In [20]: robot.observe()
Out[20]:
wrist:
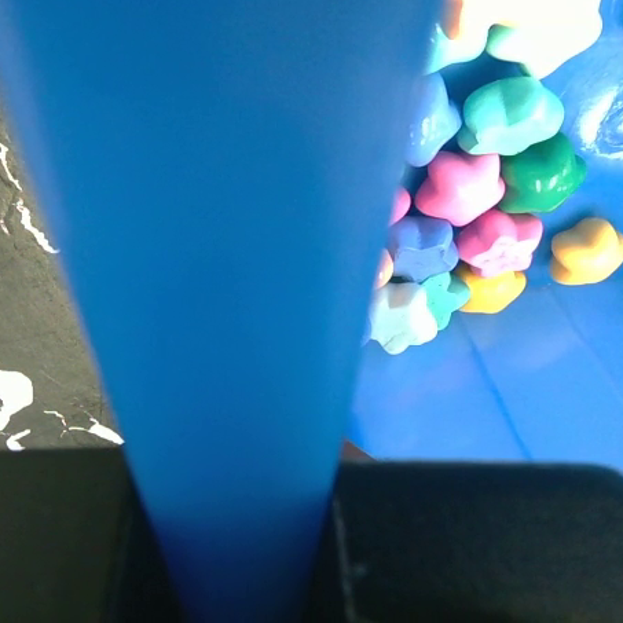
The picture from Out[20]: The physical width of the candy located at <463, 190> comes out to 0.023 meters.
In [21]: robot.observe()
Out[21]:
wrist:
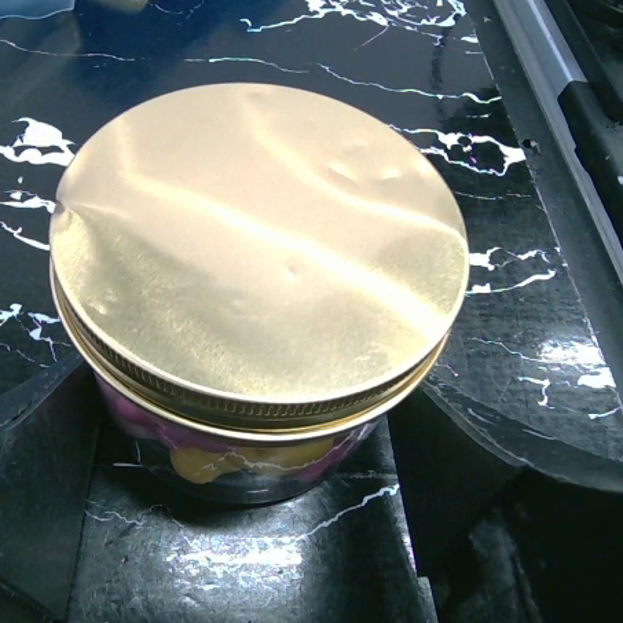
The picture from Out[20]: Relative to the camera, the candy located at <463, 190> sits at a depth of 0.140 meters.
